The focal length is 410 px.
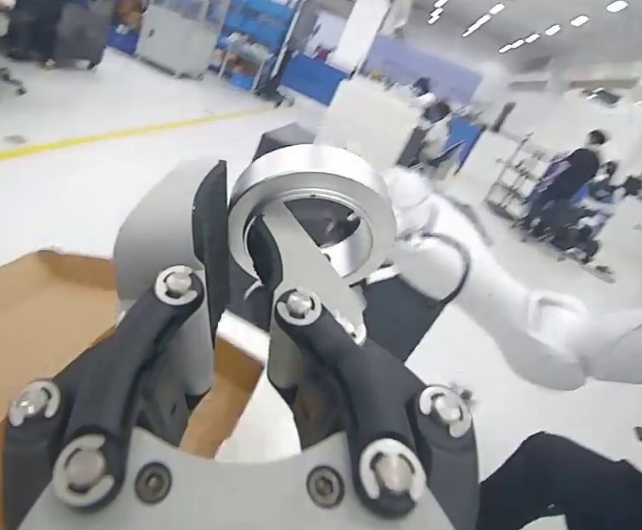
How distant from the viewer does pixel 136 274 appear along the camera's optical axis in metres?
0.089

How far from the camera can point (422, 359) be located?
2.432 m

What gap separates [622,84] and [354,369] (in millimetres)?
8742

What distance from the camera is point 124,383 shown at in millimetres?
71

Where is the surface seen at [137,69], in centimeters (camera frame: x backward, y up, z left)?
(-508.0, 274.7, 255.3)

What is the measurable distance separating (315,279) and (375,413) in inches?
1.38

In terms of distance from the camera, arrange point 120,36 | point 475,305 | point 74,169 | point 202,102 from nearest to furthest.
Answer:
point 475,305, point 74,169, point 202,102, point 120,36

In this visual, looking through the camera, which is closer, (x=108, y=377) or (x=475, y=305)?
(x=108, y=377)

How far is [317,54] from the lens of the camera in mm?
6666

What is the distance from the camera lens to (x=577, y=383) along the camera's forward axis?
0.616 meters

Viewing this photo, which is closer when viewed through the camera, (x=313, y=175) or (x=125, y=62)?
(x=313, y=175)

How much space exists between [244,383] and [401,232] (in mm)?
343

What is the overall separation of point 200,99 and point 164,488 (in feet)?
18.646

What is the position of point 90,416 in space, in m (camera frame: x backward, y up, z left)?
(-0.065, -0.026, 0.038)

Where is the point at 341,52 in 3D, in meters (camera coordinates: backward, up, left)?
(-6.781, 3.676, -0.408)

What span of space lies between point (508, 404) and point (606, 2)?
738.5 cm

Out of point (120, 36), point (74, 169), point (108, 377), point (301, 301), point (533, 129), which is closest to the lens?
point (108, 377)

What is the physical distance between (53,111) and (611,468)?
3726mm

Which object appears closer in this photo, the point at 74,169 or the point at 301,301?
the point at 301,301

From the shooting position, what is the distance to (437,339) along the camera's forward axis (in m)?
2.696

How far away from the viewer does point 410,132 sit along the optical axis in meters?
1.253

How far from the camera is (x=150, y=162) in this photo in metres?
2.857

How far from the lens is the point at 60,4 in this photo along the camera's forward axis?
3.326 meters
